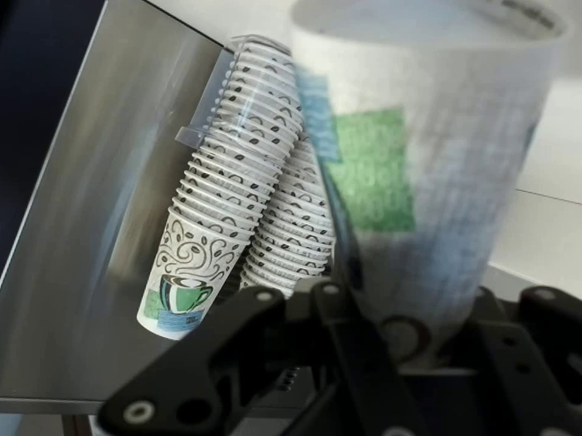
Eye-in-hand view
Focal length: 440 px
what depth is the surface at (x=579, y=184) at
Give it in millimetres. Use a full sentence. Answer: The range from the camera to the surface at (x=579, y=184) is 447 millimetres.
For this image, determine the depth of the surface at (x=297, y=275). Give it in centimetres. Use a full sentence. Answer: From the viewpoint of this photo, the surface at (x=297, y=275) is 47.3 centimetres away.
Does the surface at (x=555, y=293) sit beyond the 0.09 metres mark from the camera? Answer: Yep
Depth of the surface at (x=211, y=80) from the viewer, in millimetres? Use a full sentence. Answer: The camera is separated from the surface at (x=211, y=80) by 460 millimetres.
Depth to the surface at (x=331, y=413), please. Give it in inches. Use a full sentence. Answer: The surface at (x=331, y=413) is at a depth of 3.3 inches.
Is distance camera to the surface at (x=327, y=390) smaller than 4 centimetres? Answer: Nope
